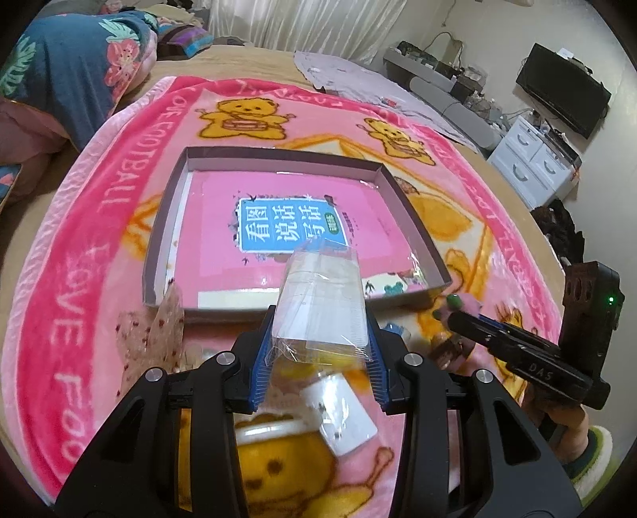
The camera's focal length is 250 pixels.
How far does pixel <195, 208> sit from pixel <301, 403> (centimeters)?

23.4 centimeters

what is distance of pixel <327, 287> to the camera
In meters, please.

0.114 meters

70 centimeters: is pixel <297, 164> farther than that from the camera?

no

